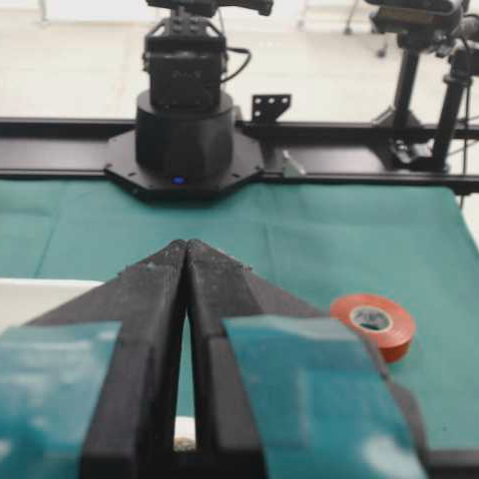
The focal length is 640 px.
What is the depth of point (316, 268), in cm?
65.9
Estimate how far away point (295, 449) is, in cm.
7.6
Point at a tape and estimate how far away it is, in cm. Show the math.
Location: (378, 318)
Edge pixels: (348, 295), (409, 346)
Size in the image = √((409 − 348)² + (346 − 295)²) = 80 px
Real size ≈ 7.4 cm
Depth = focal length × real size / size in the image = 640 × 7.4 / 80 = 59.2 cm
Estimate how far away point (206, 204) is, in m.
0.770
